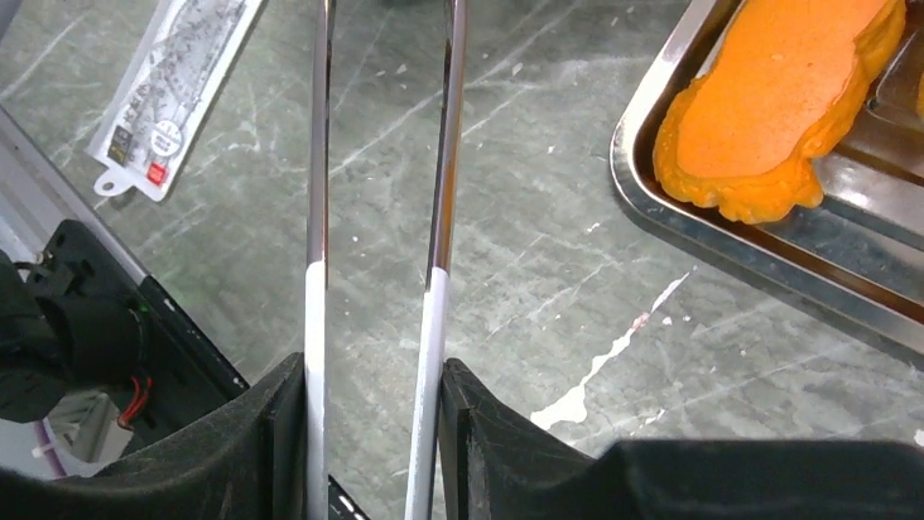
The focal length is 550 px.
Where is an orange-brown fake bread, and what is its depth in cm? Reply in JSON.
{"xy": [761, 114], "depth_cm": 22.8}
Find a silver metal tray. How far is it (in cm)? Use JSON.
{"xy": [840, 251], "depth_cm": 24.3}
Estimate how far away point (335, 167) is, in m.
0.333
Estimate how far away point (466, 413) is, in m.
0.099
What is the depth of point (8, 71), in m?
0.437
